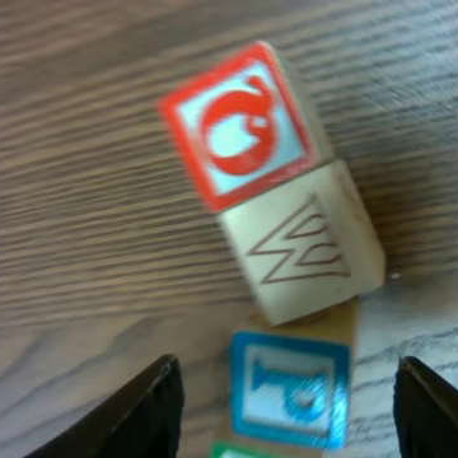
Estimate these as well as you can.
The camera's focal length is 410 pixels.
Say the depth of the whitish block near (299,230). 9.5 cm
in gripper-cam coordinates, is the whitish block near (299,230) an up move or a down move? Up
